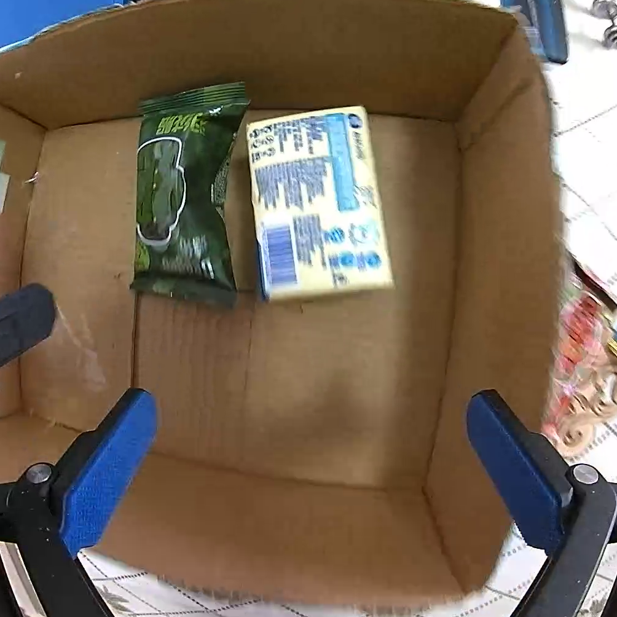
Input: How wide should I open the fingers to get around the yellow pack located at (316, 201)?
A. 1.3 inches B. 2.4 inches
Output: B
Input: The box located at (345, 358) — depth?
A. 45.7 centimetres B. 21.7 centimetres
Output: B
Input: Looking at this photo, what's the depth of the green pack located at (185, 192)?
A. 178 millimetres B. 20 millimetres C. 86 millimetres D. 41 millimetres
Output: A
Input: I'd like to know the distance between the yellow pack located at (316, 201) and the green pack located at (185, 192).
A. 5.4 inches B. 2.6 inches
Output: B
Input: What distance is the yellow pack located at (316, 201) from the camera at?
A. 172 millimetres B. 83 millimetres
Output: A
